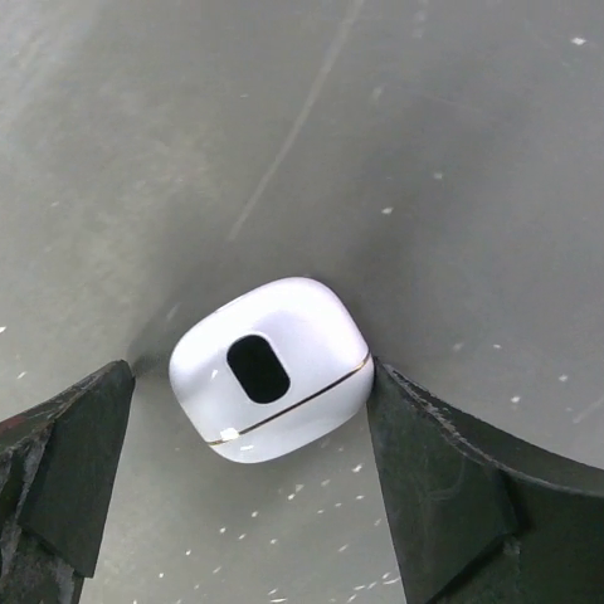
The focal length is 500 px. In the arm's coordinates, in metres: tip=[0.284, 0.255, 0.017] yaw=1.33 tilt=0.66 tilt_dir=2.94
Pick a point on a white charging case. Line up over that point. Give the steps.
White charging case: at (273, 370)
Spot straight below the gripper: (248, 372)
Gap right in the picture: about 0.007 m
Gap up in the picture: about 0.008 m
Picture right, in the arm's axes = (cos(yaw), sin(yaw)) = (cos(1.33), sin(1.33)) = (0.238, 0.971)
Picture up, in the arm's axes = (-sin(yaw), cos(yaw)) = (-0.971, 0.238)
Move = gap right * picture right + gap up * picture up = 0.007 * (0.238, 0.971) + 0.008 * (-0.971, 0.238) = (-0.006, 0.009) m
Goal = tip + move = (0.284, 0.255) + (-0.006, 0.009) = (0.278, 0.264) m
Distance to move = sqrt((-0.006)^2 + 0.009^2) = 0.011 m
Lined up before the move (within 0.02 m)? 0.011 < 0.02, so yes
